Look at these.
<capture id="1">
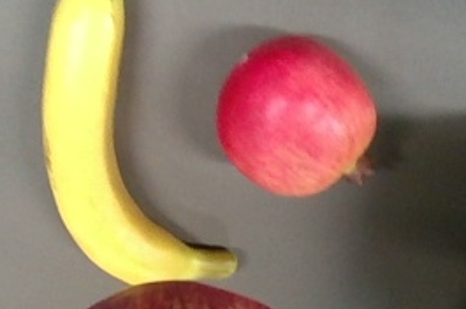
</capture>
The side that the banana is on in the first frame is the left.
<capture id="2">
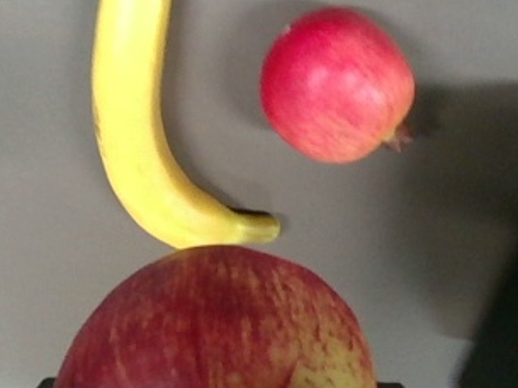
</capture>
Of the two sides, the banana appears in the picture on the left.
